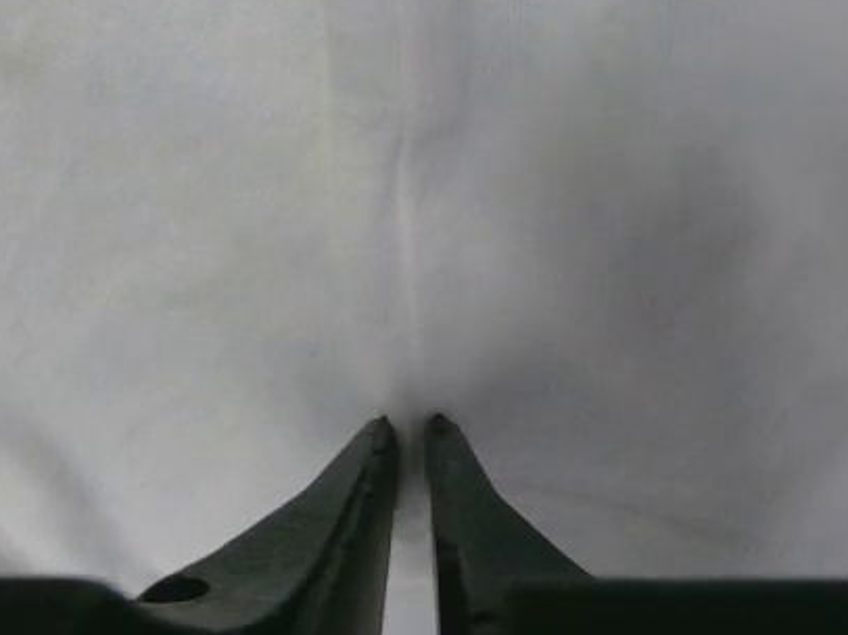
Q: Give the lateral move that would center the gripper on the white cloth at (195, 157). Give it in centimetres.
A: Seen from the wrist camera, the white cloth at (195, 157) is offset from the fingertips by 3.1 centimetres left.
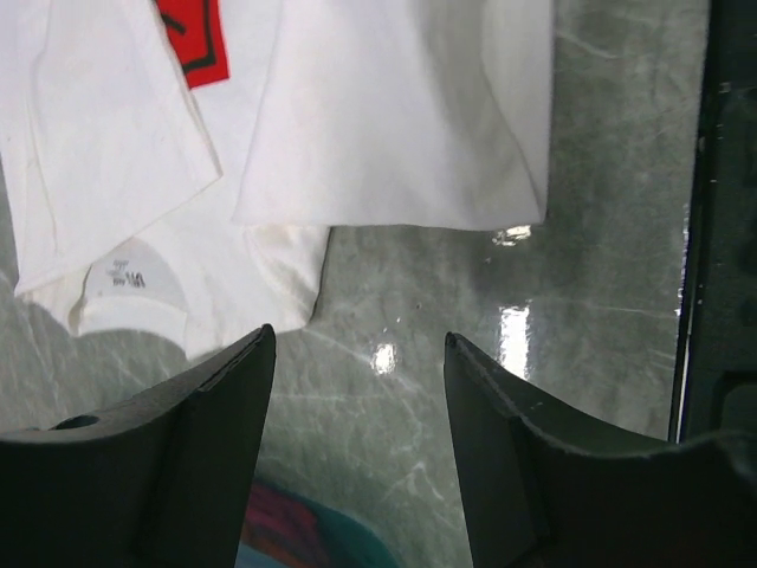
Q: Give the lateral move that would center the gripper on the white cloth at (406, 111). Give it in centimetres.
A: Seen from the wrist camera, the white cloth at (406, 111) is offset from the fingertips by 1.8 centimetres right.
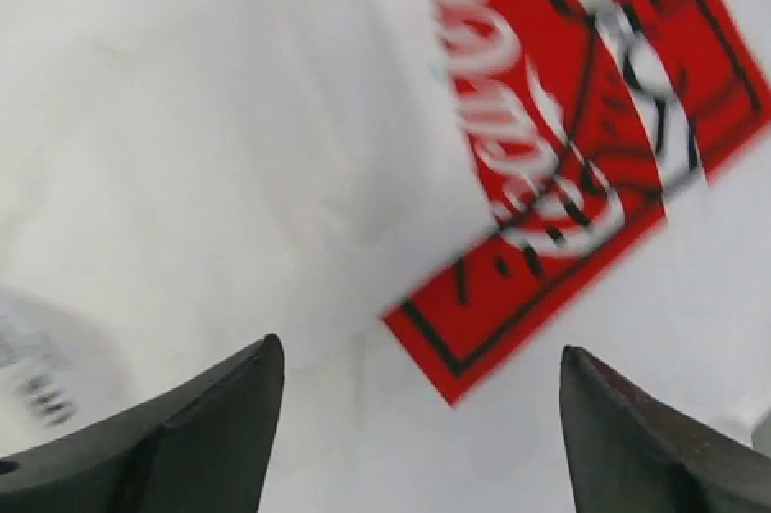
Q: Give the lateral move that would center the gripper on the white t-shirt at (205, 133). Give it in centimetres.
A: Seen from the wrist camera, the white t-shirt at (205, 133) is offset from the fingertips by 9.4 centimetres left.
